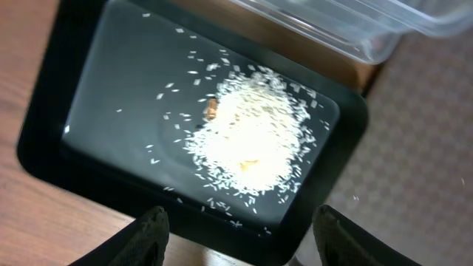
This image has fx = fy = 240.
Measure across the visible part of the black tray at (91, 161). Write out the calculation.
Physical size ≈ 27.2 cm
Edge pixels: (42, 65), (332, 183)
Size in the image = √((332 − 42)² + (183 − 65)²) = 313 px
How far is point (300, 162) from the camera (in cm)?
25.2
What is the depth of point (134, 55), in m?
0.23
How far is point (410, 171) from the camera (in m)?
0.26
